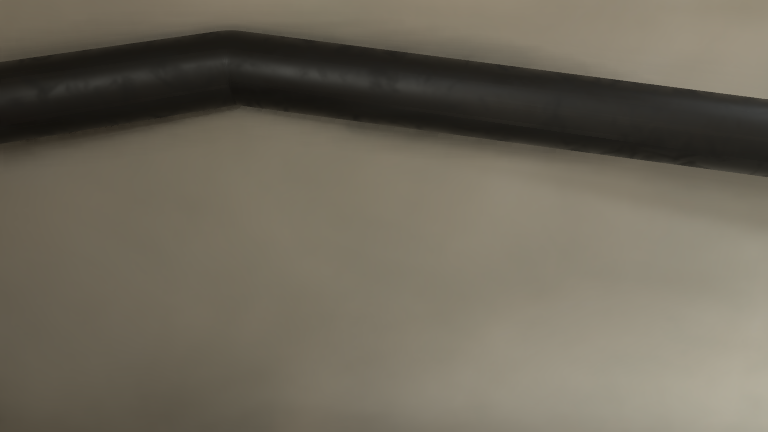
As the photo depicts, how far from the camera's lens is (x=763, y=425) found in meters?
0.814

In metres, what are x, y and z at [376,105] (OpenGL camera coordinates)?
(-0.009, 0.126, -0.584)

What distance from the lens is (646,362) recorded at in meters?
0.770

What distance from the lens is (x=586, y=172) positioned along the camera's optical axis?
0.687m

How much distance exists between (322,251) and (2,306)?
43.1 centimetres

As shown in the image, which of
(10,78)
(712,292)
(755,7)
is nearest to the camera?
(10,78)

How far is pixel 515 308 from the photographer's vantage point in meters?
0.732

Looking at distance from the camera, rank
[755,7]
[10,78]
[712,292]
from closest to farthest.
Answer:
[10,78] → [755,7] → [712,292]

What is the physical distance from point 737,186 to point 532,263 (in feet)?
0.982

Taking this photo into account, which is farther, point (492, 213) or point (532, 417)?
point (532, 417)

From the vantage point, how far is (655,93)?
0.569 meters

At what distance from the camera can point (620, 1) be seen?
2.076ft

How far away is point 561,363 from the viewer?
0.760m

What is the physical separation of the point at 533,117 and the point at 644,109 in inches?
4.70

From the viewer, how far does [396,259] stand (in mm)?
701

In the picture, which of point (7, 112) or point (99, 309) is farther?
point (99, 309)

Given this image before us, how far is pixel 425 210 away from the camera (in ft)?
2.250

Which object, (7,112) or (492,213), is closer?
(7,112)

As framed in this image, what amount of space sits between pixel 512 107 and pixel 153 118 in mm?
416

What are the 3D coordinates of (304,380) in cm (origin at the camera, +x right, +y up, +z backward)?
(-11.5, -23.7, -74.0)

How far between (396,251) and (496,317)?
17.7cm

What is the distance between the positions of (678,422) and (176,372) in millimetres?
764

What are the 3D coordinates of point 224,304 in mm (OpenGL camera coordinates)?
(-218, -121, -702)
